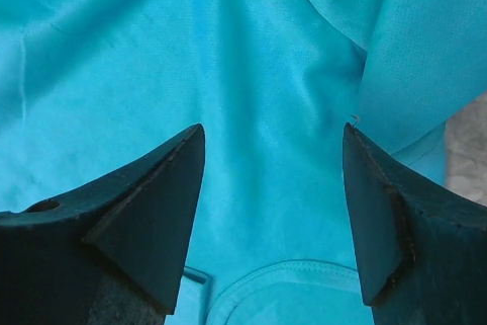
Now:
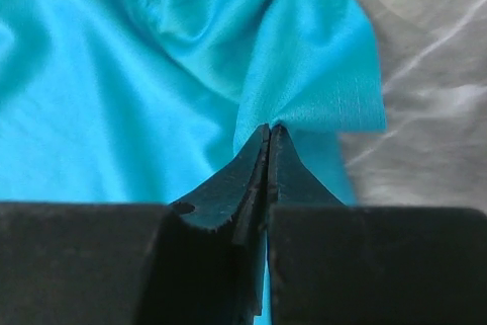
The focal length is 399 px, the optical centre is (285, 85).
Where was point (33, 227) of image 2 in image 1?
on the gripper
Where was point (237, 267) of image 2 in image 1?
on the gripper
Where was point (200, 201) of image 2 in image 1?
on the gripper
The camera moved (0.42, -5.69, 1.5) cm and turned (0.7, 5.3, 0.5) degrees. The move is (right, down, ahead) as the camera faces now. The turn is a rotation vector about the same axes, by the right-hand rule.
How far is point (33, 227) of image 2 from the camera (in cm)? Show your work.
In image 1: it moves with the camera, so can't triangulate
Depth by eye: about 3.3 cm
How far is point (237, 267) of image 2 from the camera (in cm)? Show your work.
In image 1: it moves with the camera, so can't triangulate
Depth by eye: about 5.6 cm
